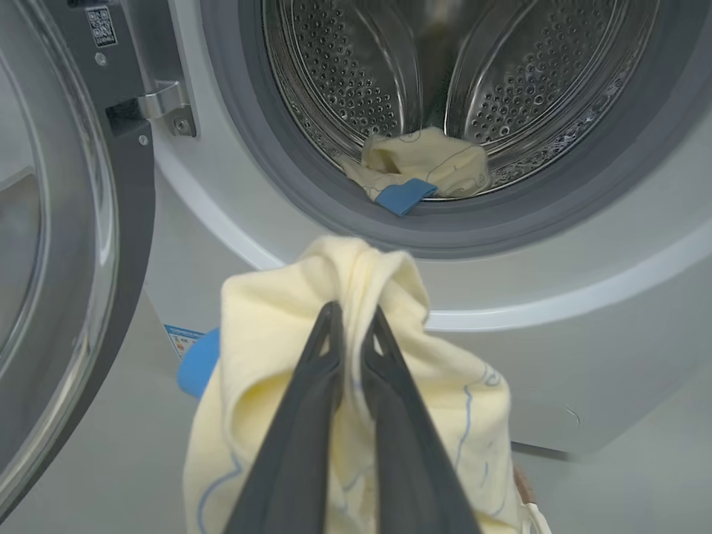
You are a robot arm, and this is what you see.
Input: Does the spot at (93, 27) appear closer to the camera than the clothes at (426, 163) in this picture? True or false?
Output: true
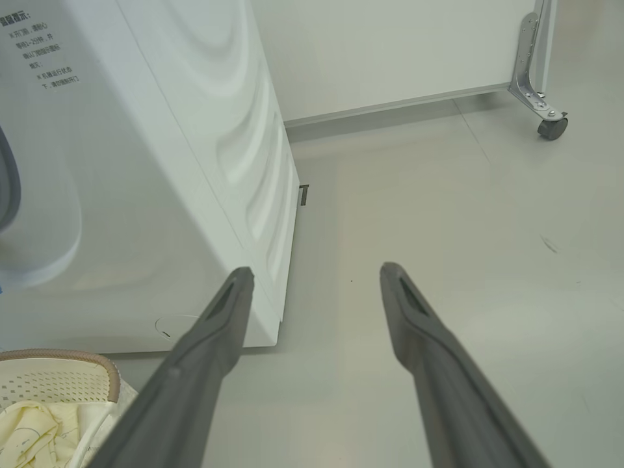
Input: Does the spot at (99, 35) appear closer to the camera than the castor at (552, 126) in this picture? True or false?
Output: true
